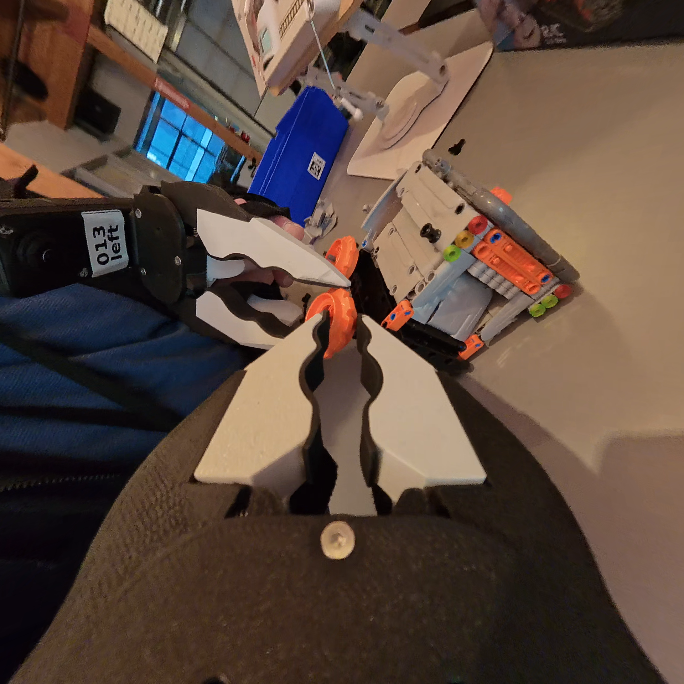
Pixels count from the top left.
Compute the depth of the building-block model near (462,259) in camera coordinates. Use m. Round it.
0.15 meters
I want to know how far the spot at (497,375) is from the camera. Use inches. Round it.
8 inches
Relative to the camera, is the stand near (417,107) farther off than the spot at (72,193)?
no
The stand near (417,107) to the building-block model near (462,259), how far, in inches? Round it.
15 inches
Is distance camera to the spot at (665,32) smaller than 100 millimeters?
no
